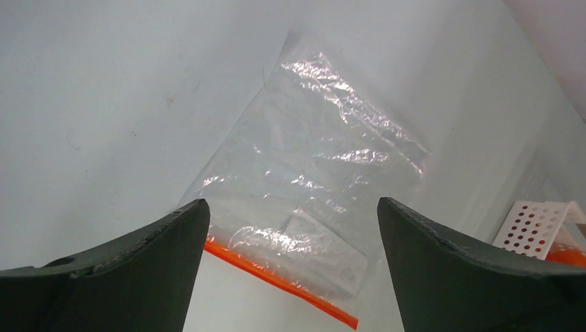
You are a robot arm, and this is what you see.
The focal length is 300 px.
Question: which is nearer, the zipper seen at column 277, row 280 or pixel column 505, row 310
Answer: pixel column 505, row 310

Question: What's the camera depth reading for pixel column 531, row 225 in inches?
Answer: 19.4

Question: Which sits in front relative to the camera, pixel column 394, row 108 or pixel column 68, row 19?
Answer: pixel column 68, row 19

